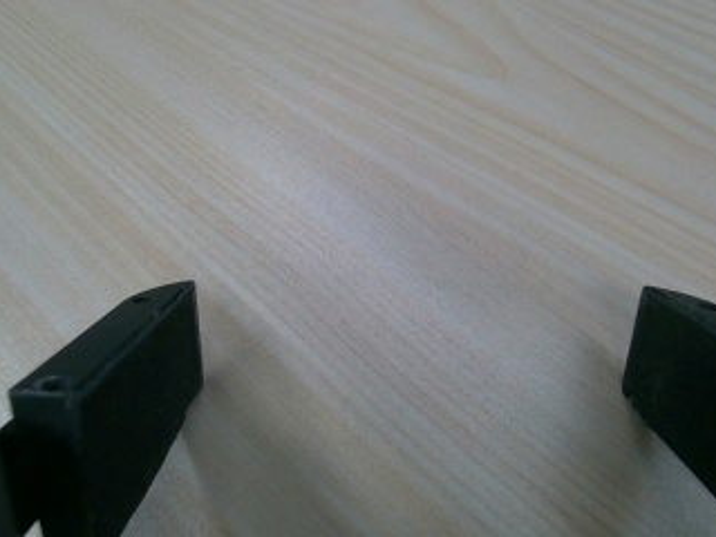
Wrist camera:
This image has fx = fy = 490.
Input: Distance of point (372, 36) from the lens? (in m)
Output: About 0.151m.
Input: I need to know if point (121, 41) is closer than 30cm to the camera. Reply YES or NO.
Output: YES.
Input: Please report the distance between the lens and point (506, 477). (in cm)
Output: About 9.2cm.
